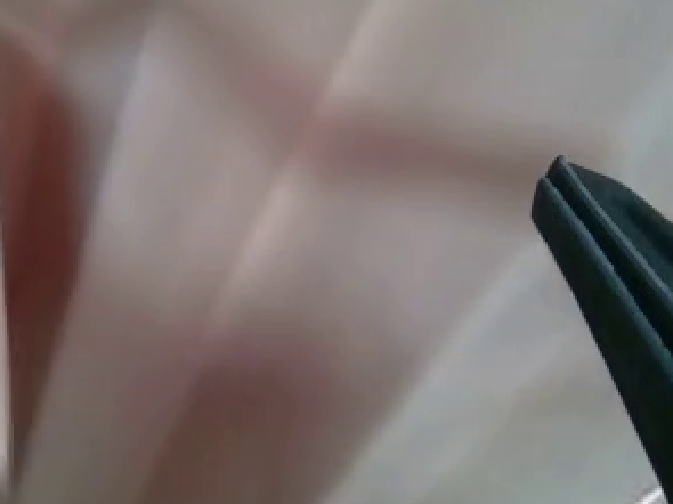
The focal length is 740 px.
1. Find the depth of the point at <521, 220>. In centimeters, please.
The point at <521, 220> sits about 40.1 cm away.
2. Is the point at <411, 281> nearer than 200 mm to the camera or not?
No
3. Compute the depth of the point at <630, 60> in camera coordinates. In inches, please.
The depth is 13.3 in.
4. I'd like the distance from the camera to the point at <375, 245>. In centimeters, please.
It's about 40.9 cm away.
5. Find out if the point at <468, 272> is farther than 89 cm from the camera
No
